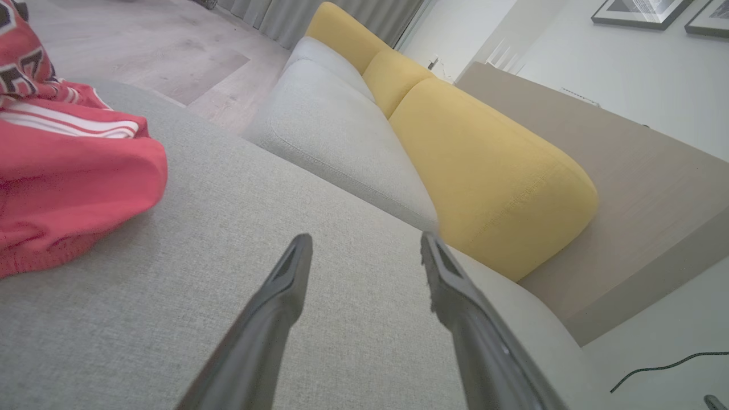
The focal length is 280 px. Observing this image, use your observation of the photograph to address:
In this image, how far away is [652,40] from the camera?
1120 mm

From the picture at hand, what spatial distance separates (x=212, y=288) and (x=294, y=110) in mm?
607

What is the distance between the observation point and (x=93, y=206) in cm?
16.7

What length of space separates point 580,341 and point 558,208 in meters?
0.47

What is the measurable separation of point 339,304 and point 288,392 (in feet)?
0.31

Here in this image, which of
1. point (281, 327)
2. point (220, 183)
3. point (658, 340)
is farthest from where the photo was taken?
point (658, 340)

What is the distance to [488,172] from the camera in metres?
0.81

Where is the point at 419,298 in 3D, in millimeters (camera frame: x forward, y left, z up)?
(360, -71, -104)

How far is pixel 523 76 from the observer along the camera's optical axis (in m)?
1.70

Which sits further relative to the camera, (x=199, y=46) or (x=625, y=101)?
(x=199, y=46)

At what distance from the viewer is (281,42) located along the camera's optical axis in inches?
125.29

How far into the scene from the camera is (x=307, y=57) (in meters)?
1.55

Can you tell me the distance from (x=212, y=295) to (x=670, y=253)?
3.242 feet

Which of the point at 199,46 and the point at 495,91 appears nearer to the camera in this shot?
the point at 495,91

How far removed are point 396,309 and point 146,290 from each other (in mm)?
235

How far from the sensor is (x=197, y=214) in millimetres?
259

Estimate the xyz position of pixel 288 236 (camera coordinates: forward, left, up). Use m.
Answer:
(0.306, 0.084, -0.020)

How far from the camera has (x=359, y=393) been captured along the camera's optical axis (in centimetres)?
22.6

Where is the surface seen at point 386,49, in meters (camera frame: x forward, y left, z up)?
(2.454, -0.192, 1.503)

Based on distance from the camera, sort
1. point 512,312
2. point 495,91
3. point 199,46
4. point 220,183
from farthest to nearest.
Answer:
point 199,46 > point 495,91 > point 512,312 > point 220,183

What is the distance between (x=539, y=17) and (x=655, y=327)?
5.848 ft

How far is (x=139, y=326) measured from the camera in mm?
172

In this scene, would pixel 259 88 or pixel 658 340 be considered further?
pixel 259 88
